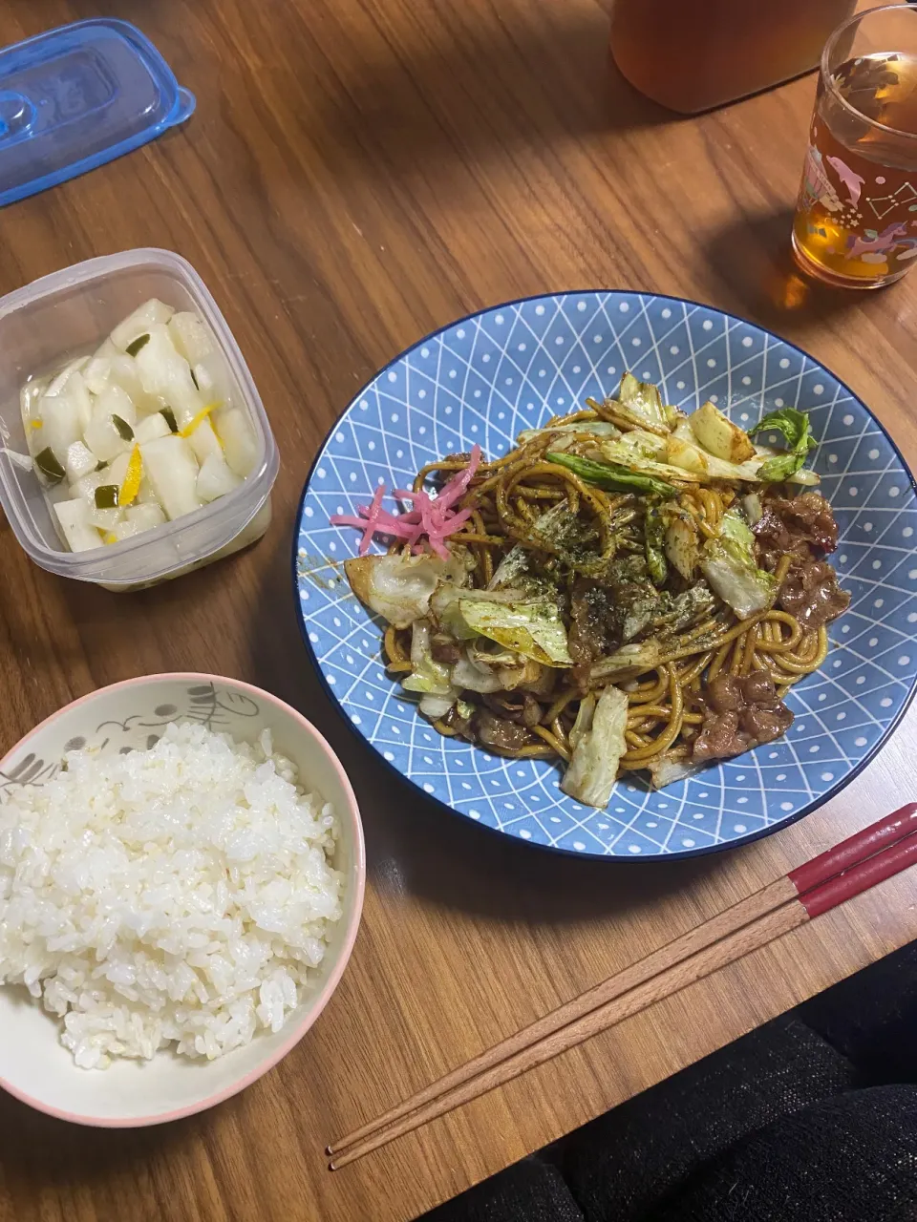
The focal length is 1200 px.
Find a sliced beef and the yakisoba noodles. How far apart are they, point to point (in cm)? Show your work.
Sliced beef: pixel (738, 716), depth: about 45.0 cm
Yakisoba noodles: pixel (610, 588), depth: about 45.1 cm
Difference across the image: about 6.8 cm
Depth difference = 45.1 - 45.0 = 0.1 cm
Distance = sqrt(difference across the image^2 + depth difference^2) = sqrt(6.8^2 + 0.1^2) = 6.8 cm
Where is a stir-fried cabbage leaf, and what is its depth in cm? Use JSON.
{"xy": [404, 581], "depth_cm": 46.5}
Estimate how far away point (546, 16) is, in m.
0.606
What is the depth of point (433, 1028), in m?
0.418
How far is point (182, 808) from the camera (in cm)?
40.7
